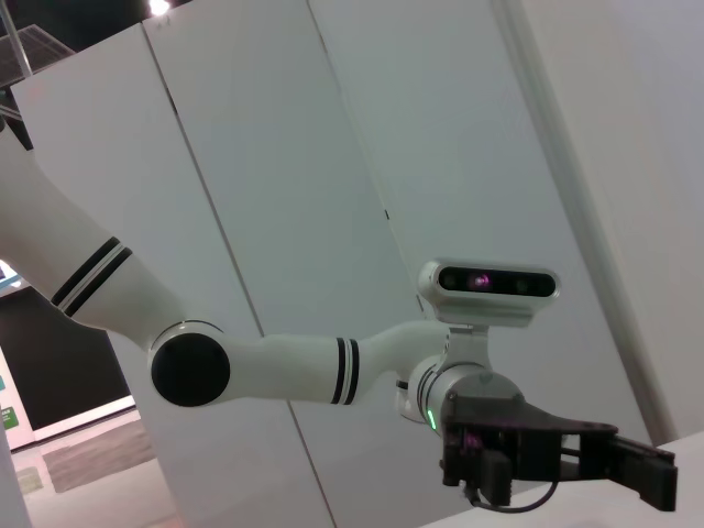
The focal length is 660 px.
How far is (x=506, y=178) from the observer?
1504 millimetres

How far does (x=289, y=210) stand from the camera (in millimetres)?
1623

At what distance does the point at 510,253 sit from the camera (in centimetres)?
152.3

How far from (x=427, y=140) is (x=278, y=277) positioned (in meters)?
0.49

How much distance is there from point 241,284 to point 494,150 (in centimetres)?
68.3

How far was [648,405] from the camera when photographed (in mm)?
1459

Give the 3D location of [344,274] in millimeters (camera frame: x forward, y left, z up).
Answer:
(1622, 36, -19)

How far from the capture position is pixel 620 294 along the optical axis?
1384 mm

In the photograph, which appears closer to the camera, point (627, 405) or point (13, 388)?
point (627, 405)

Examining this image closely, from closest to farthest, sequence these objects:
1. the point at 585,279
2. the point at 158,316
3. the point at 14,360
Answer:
1. the point at 158,316
2. the point at 585,279
3. the point at 14,360

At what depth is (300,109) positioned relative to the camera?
5.262 ft

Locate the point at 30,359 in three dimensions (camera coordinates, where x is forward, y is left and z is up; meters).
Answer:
(3.964, 1.942, -0.546)

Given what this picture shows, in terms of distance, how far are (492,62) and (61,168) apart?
1.04 m

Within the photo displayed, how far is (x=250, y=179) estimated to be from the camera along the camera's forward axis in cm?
162.4

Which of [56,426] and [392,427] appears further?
[56,426]

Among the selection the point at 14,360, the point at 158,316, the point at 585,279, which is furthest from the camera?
the point at 14,360

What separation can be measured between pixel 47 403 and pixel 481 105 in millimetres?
3477

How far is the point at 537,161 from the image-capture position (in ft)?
4.87

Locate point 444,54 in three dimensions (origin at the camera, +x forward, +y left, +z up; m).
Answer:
(1.505, -0.192, 0.477)

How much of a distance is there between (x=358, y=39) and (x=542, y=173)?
52.5cm

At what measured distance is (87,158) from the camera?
63.41 inches

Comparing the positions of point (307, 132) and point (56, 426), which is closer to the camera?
point (307, 132)

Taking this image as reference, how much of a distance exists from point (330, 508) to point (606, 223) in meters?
0.93
